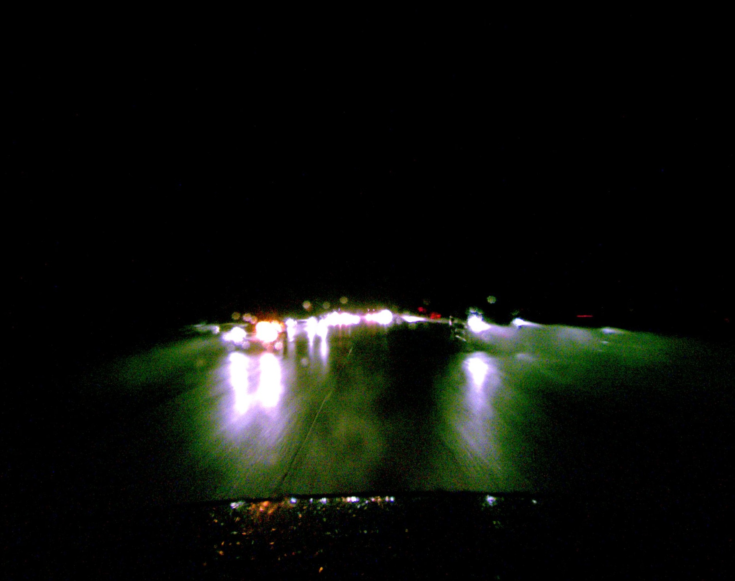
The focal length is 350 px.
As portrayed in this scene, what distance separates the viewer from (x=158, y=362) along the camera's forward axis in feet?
44.4

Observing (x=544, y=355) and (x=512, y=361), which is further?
(x=544, y=355)

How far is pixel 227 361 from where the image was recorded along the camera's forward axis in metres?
13.2

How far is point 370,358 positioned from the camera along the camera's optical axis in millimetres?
12876

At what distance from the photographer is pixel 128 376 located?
34.0ft

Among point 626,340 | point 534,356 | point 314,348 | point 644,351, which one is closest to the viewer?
point 644,351

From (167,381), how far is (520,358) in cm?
1065

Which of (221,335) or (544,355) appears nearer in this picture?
(544,355)

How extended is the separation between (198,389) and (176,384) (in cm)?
120

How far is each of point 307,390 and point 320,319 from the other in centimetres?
3794

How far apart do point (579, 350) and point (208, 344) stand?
781 inches

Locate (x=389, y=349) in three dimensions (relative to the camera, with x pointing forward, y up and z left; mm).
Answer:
(15716, -2635, -961)

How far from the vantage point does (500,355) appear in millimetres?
12430

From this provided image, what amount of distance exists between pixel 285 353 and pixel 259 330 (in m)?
3.41

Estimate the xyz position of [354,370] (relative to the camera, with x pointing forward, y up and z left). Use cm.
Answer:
(1028, -233, 38)

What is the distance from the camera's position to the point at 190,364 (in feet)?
41.8

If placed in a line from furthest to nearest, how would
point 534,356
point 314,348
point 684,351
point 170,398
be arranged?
point 314,348 → point 534,356 → point 684,351 → point 170,398

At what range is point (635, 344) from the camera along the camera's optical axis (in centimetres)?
1017

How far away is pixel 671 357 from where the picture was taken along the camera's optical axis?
29.4 ft

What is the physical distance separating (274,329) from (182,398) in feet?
35.1

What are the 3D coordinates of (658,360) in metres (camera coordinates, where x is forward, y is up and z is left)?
(9.16, -1.81, -7.52)

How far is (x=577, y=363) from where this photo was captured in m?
10.4

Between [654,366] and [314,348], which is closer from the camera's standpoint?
[654,366]
